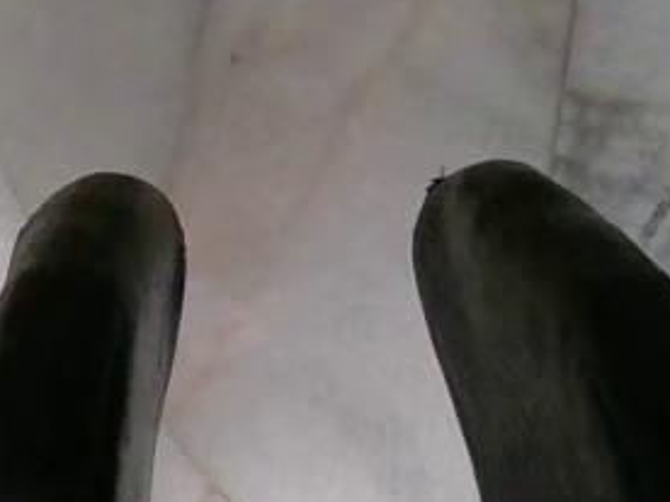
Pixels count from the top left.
Prompt: Guess how far the surface at (x=474, y=175) is from the lens.
Response: Approximately 3.8 inches.

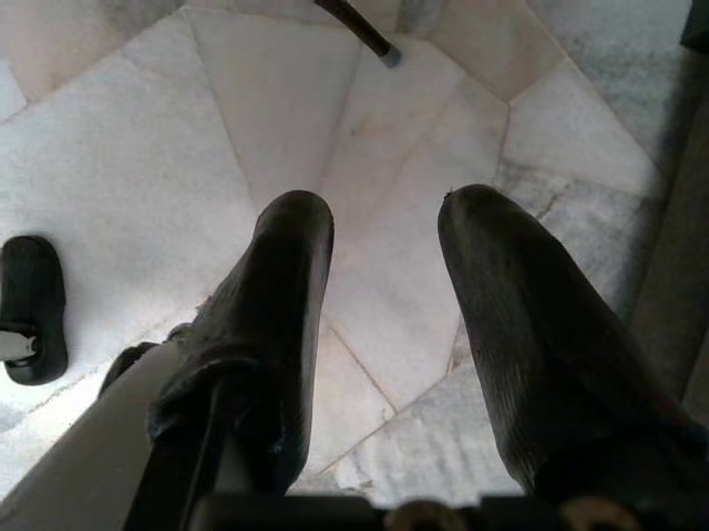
Prompt: Guess how far the surface at (x=657, y=466) is from the lens.
Response: Approximately 2.5 inches.

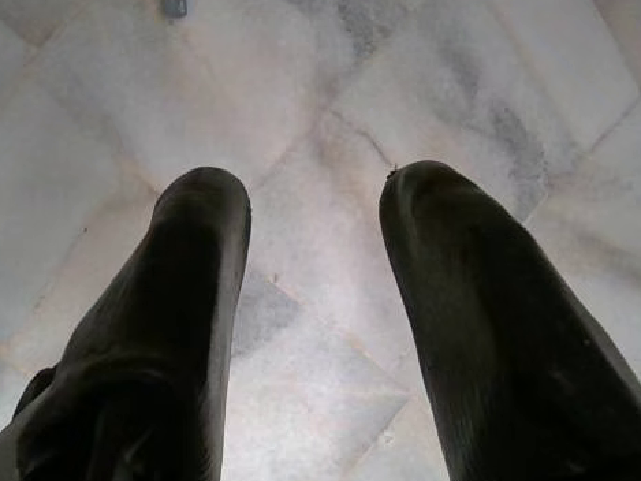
Prompt: Guess how far the surface at (x=312, y=197) is from the lens.
Response: Approximately 25.8 inches.

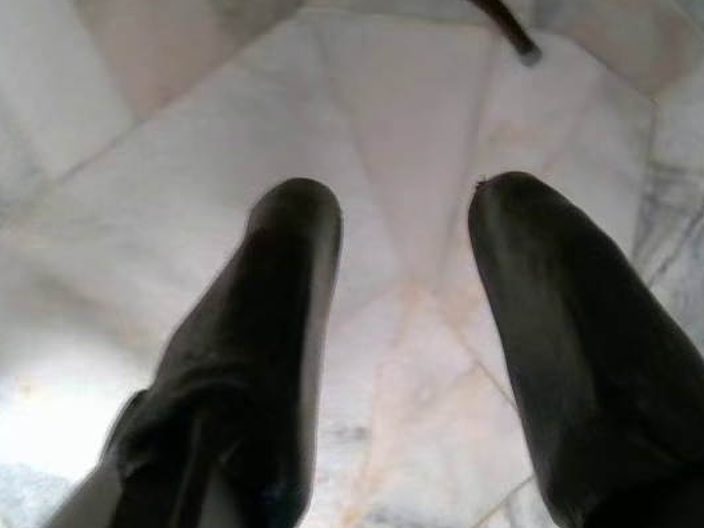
Prompt: Guess how far the surface at (x=494, y=0) is from the lens.
Response: Approximately 26.6 inches.

